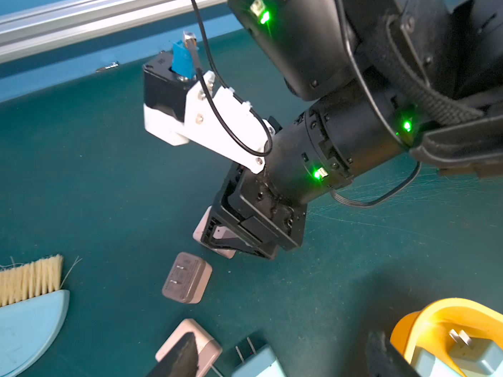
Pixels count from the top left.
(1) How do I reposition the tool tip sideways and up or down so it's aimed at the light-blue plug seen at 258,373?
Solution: 2 centimetres left and 14 centimetres down, roughly.
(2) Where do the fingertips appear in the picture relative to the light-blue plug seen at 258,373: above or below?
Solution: The fingertips appear above the light-blue plug seen at 258,373 in the picture.
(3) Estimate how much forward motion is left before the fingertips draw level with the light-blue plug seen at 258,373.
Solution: The light-blue plug seen at 258,373 is 6 centimetres ahead.
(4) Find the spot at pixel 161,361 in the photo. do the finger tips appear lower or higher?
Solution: The finger tips are higher in the photo.
